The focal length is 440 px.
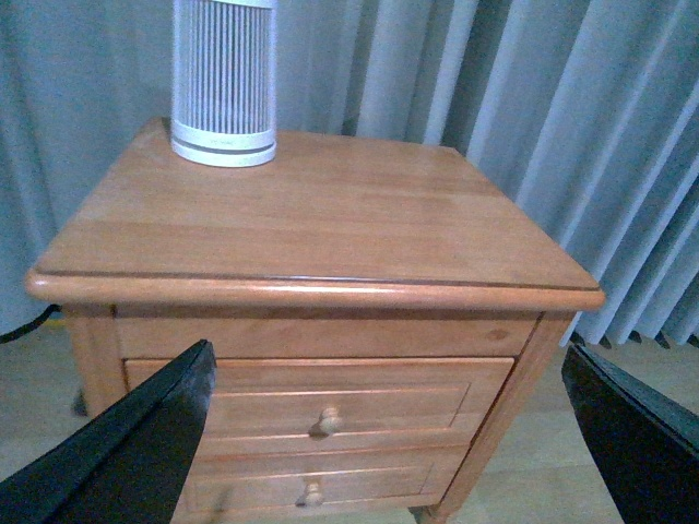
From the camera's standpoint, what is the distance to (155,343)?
0.353 m

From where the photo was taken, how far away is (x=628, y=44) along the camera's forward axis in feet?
2.342

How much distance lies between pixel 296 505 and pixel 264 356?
0.267 metres

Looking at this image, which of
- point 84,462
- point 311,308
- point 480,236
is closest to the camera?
point 84,462

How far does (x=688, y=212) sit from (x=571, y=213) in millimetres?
291

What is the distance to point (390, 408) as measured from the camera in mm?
439

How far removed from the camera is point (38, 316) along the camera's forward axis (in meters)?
0.880

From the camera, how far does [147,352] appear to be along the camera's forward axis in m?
0.357

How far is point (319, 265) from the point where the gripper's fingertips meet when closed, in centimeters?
25.6

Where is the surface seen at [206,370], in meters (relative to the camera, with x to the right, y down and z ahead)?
(-0.032, 0.023, 0.097)

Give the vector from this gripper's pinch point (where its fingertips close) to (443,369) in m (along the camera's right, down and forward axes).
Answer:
(0.083, 0.077, 0.320)

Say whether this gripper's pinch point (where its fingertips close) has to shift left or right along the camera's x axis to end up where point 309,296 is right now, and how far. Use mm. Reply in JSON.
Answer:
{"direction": "left", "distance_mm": 39}

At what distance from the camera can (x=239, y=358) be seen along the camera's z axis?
374 mm

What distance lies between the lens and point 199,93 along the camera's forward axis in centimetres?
47.1

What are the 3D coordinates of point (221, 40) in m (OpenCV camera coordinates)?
(-0.130, -0.232, 0.441)

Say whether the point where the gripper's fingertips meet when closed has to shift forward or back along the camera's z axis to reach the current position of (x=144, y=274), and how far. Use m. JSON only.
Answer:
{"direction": "forward", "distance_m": 0.213}

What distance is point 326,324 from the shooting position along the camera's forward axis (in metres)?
0.366

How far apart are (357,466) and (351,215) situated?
11.19 inches

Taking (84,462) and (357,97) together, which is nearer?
(84,462)

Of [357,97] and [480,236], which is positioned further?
[357,97]

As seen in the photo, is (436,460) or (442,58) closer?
(436,460)

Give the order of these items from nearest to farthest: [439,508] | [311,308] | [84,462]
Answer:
1. [84,462]
2. [311,308]
3. [439,508]

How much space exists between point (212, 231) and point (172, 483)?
0.314 m

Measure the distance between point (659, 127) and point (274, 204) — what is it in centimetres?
76.4

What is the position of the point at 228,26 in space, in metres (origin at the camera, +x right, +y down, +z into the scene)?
(-0.121, -0.243, 0.434)

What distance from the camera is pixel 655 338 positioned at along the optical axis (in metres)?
1.234

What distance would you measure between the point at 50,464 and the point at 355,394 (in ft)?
1.217
